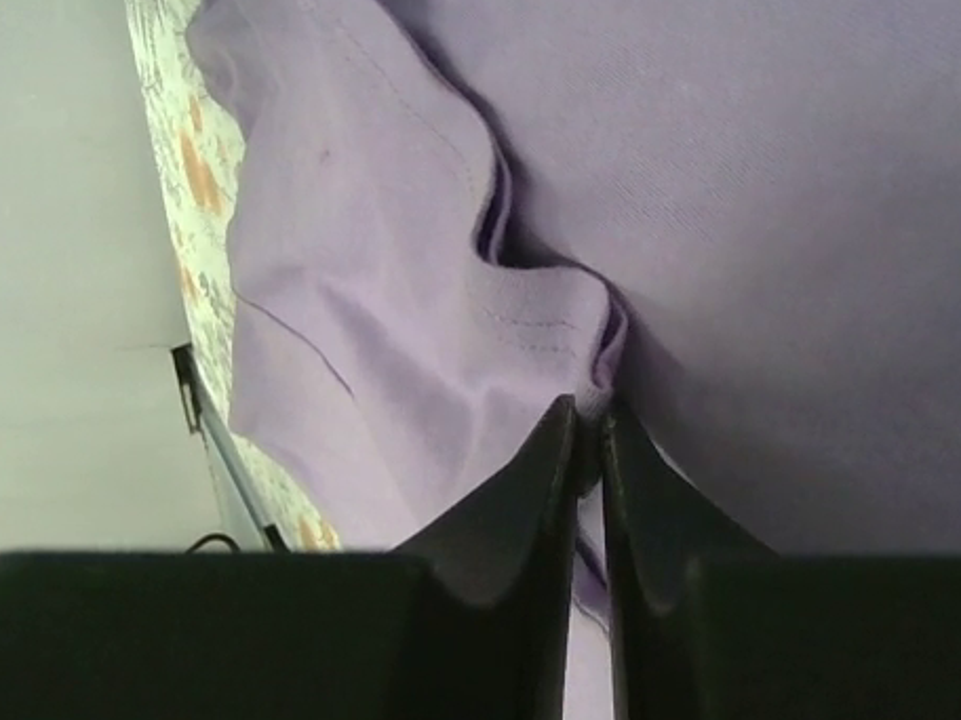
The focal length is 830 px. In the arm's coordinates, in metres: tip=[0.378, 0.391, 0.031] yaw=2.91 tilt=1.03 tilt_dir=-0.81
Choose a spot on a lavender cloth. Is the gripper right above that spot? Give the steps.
Lavender cloth: at (875, 85)
Where the gripper would land: (638, 395)
Error right in the image: about 0.044 m
Error up in the image: about 0.062 m
Image right, in the arm's axes = (cos(yaw), sin(yaw)) = (cos(2.91), sin(2.91)) = (-0.973, 0.230)
Image up, in the arm's axes = (-sin(yaw), cos(yaw)) = (-0.230, -0.973)
Move = error right * image right + error up * image up = 0.044 * (-0.973, 0.230) + 0.062 * (-0.230, -0.973) = (-0.057, -0.050) m
Goal = tip + move = (0.378, 0.391) + (-0.057, -0.050) = (0.321, 0.341) m
Distance to move = sqrt((-0.057)^2 + (-0.050)^2) = 0.076 m
Lined up (within 0.02 m)? 0.076 >= 0.02, so no
